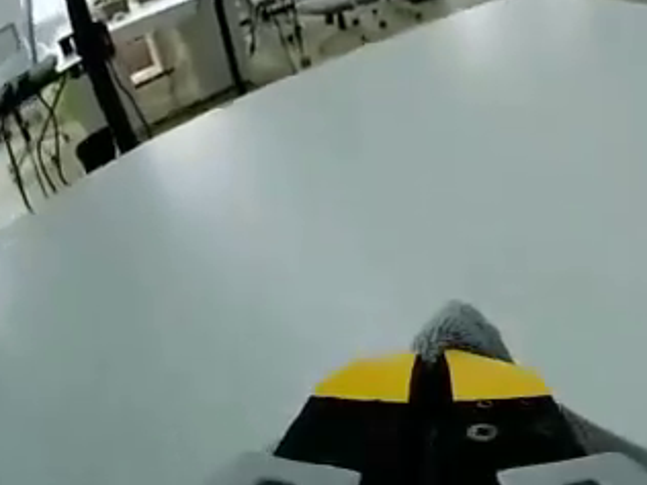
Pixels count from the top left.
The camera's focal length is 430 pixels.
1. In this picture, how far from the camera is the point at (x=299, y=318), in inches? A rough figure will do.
9
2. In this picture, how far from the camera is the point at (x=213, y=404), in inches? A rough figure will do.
8
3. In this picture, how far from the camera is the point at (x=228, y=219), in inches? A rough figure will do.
12
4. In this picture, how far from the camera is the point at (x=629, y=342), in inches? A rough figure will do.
6
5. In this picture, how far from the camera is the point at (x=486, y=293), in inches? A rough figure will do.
8
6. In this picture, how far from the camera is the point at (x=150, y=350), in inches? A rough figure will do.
9
